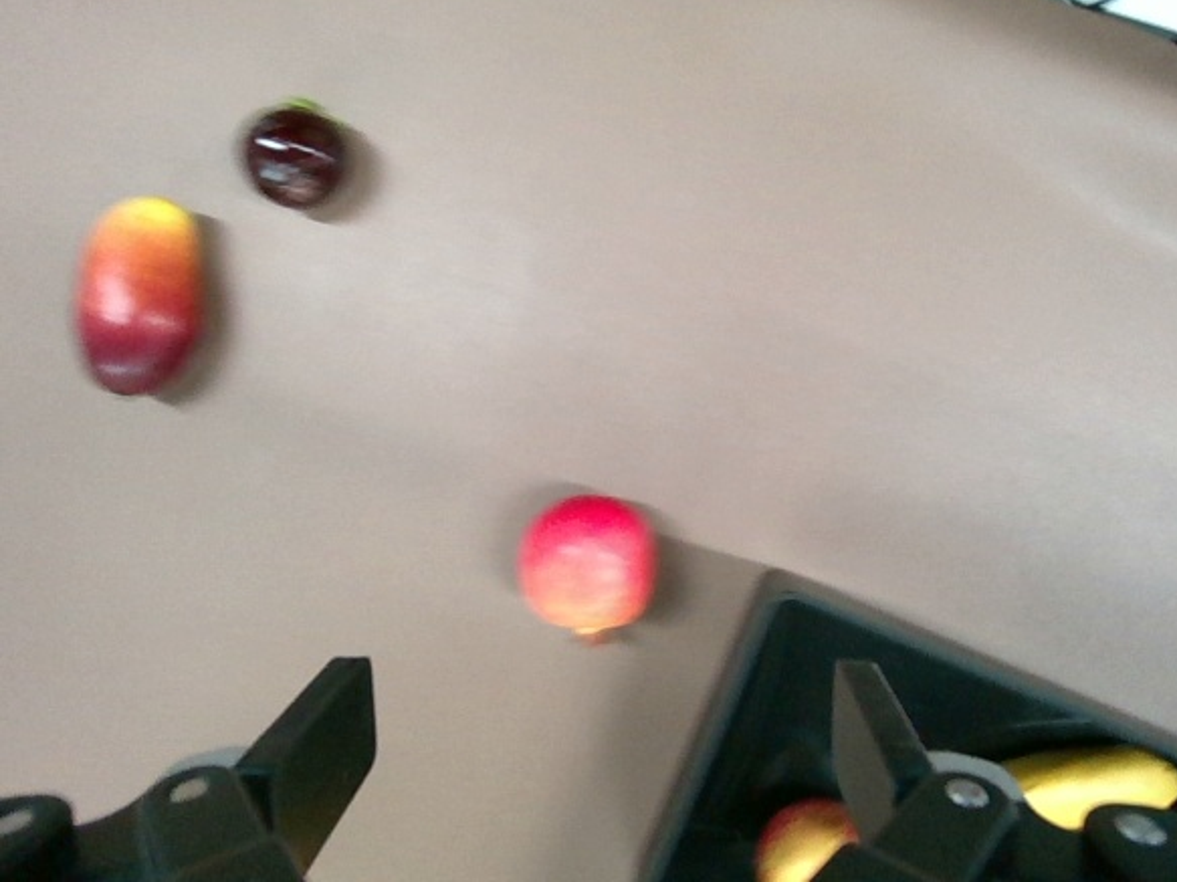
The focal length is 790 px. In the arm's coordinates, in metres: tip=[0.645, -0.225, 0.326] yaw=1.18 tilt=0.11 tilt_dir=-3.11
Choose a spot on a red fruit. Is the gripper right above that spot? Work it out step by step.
Red fruit: pixel (590, 547)
Spot straight below the gripper: (661, 512)
Gap right in the picture ≈ -0.036 m
Gap up in the picture ≈ -0.010 m
Picture right, in the arm's axes = (cos(yaw), sin(yaw)) = (cos(1.18), sin(1.18)) = (0.381, 0.925)
Picture up, in the arm's axes = (-sin(yaw), cos(yaw)) = (-0.925, 0.381)
Move = gap right · picture right + gap up · picture up = -0.036 · (0.381, 0.925) + (-0.010) · (-0.925, 0.381) = (-0.004, -0.037) m
Goal = tip + move = (0.645, -0.225) + (-0.004, -0.037) = (0.641, -0.262) m
Distance to move = √((-0.004)² + (-0.037)²) = 0.037 m
Lined up (within 0.02 m)? 0.037 ≥ 0.02, so no
